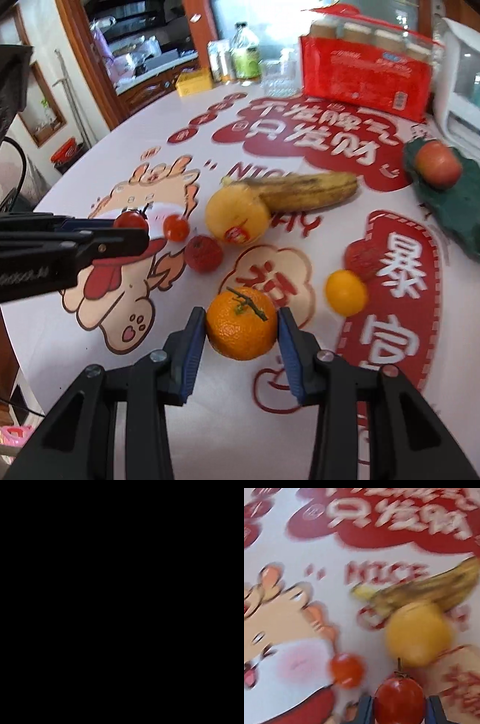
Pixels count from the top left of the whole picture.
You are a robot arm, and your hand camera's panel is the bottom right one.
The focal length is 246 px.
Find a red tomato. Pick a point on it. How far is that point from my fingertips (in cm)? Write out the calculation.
Where the fingertips would meet: at (394, 705), depth ≈ 13.1 cm
Red tomato: at (399, 705), depth ≈ 11.2 cm
Forward = object depth − fingertip depth = 11.2 − 13.1 = -1.9 cm
Right of the fingertips ≈ 0.2 cm
Down from the fingertips ≈ -0.5 cm
Distance = √(forward² + right² + down²) = √((-1.9)² + 0.2² + (-0.5)²) = 2.0 cm
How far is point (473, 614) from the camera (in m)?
0.257
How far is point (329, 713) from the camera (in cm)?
18.6
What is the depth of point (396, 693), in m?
0.113
